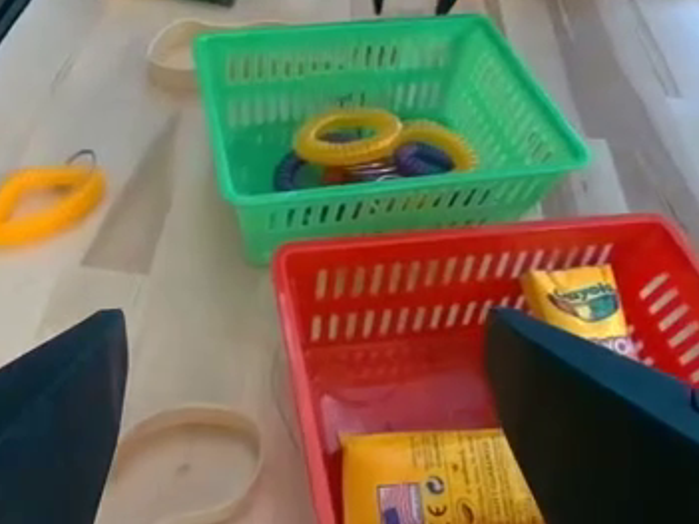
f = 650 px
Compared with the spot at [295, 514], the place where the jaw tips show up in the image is higher.
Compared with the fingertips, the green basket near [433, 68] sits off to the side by 8.2 centimeters right.
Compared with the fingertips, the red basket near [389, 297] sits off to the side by 3.9 centimeters right.
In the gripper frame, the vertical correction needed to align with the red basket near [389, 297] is 5.8 centimeters down.
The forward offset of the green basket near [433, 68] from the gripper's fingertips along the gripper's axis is 25.2 centimeters.
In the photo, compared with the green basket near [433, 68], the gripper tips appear lower.
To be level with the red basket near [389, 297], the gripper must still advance 12.5 centimeters.
